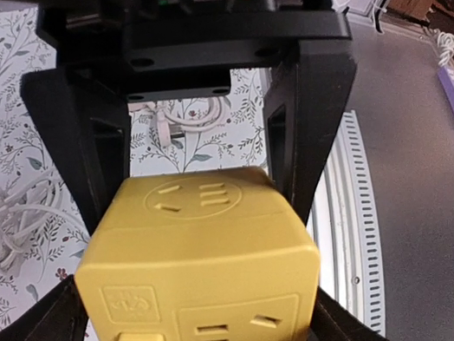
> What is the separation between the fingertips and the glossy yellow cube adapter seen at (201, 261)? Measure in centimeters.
From the end effector fingertips to the glossy yellow cube adapter seen at (201, 261) it is 4.3 cm.
